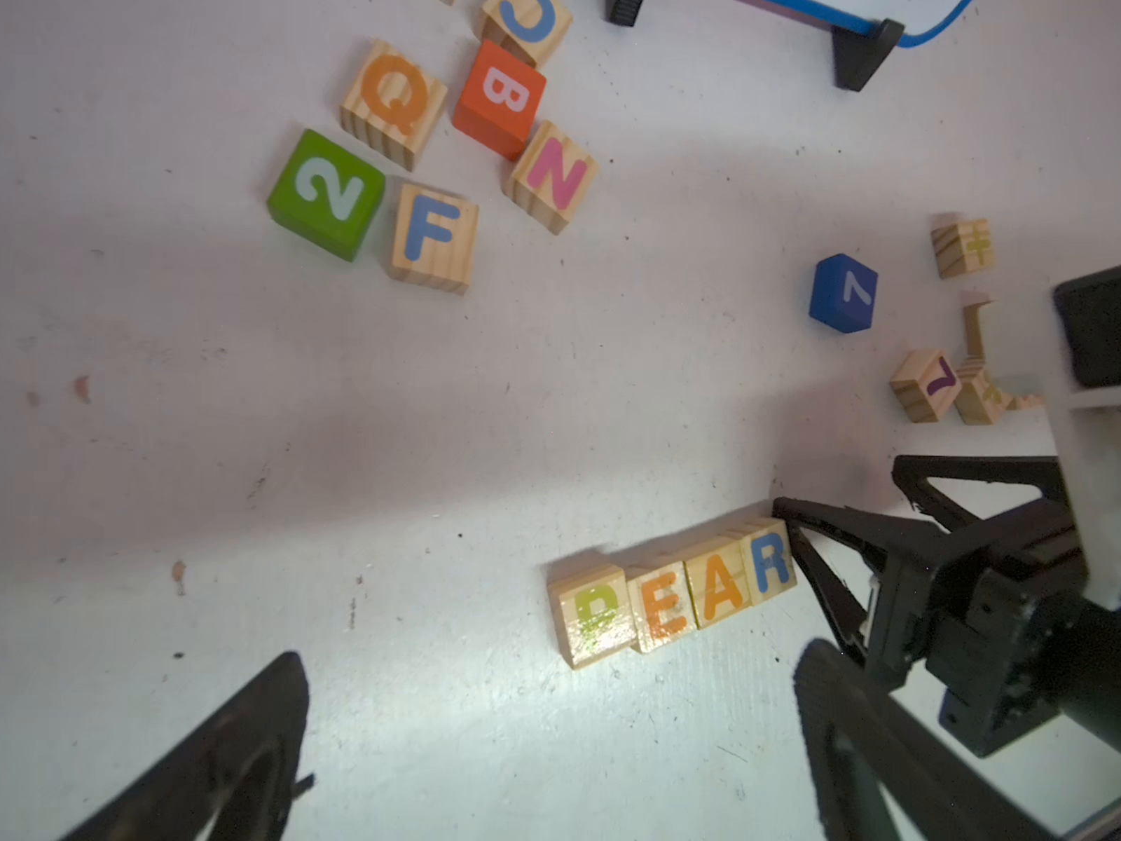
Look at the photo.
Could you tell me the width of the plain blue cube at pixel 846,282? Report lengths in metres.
approx. 0.032 m
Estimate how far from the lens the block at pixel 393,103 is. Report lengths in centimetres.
approx. 17.4 cm
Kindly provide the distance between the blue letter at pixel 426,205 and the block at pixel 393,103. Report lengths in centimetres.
approx. 3.7 cm
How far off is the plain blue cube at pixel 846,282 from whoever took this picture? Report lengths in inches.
approx. 9.8 in
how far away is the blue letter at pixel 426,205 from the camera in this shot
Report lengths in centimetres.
approx. 17.6 cm
